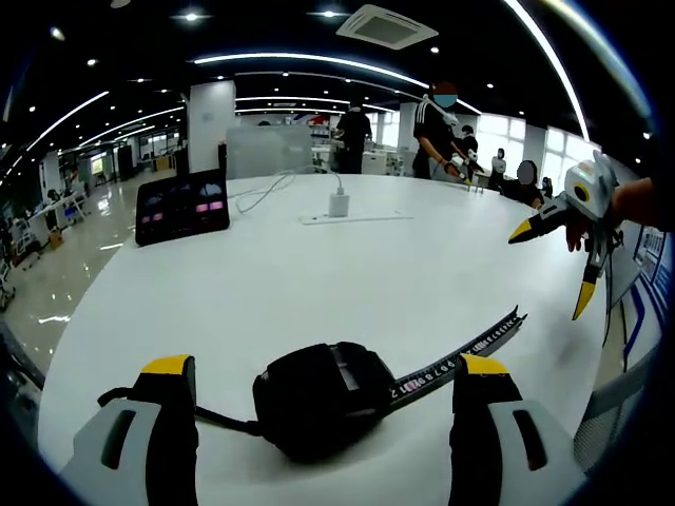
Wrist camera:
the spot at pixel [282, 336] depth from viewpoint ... 217 millimeters
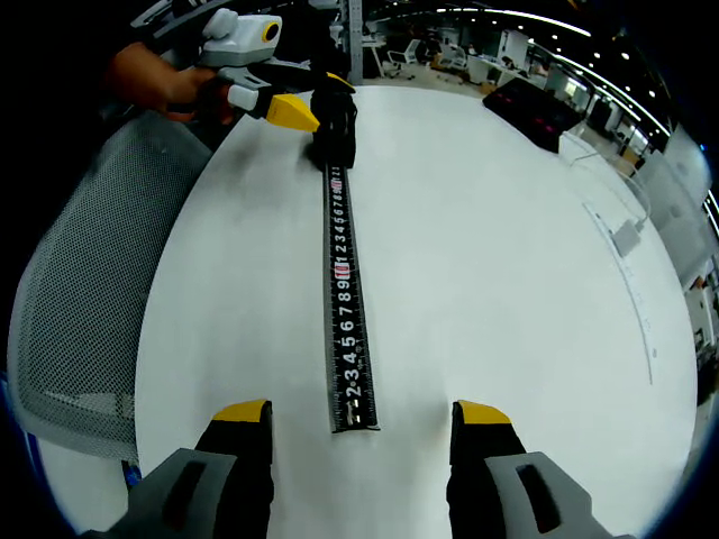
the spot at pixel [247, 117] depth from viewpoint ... 365 millimeters
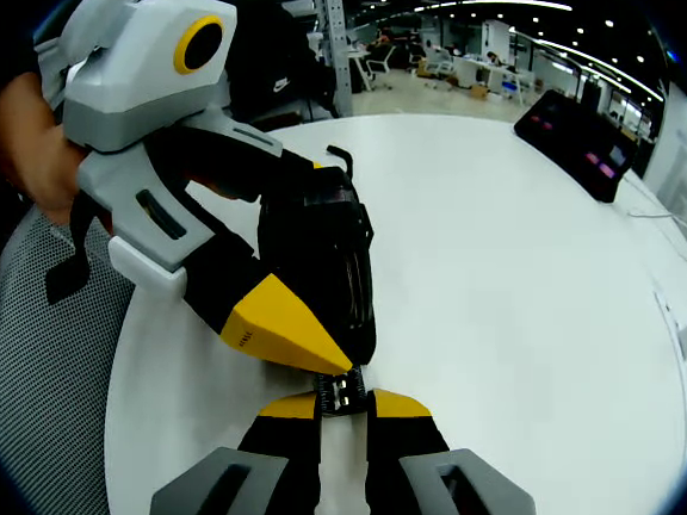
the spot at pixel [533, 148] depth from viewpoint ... 306 millimeters
